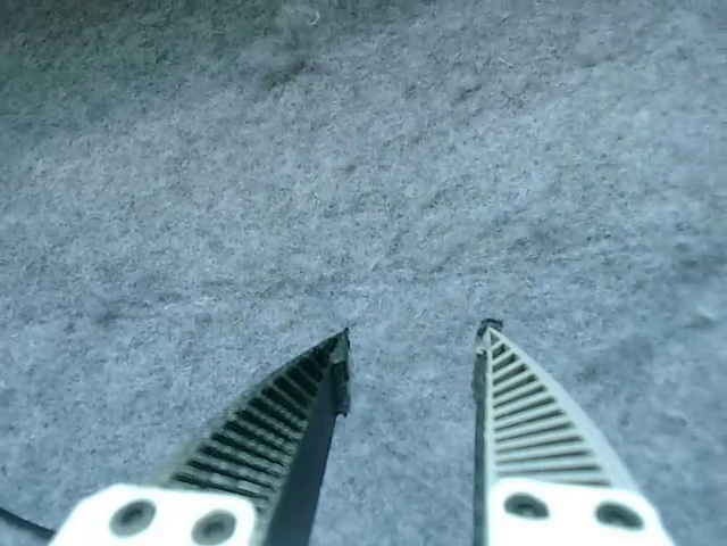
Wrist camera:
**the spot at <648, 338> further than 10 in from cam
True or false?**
false

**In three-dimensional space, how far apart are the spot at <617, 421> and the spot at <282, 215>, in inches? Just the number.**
5.7

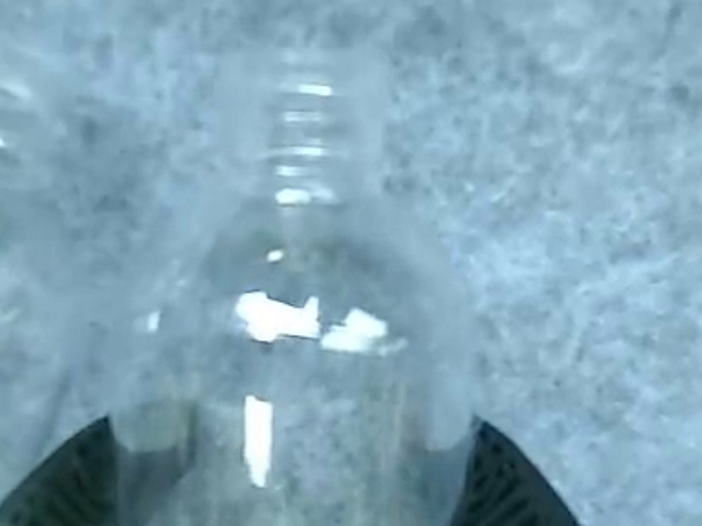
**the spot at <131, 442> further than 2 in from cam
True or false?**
true

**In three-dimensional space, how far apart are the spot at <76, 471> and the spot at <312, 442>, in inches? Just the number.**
1.2

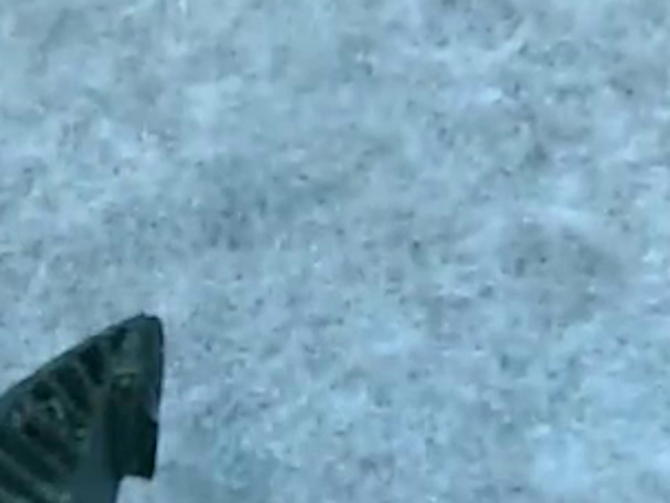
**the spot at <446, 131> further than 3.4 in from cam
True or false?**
true

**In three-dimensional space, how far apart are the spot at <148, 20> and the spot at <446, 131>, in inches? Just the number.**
1.8

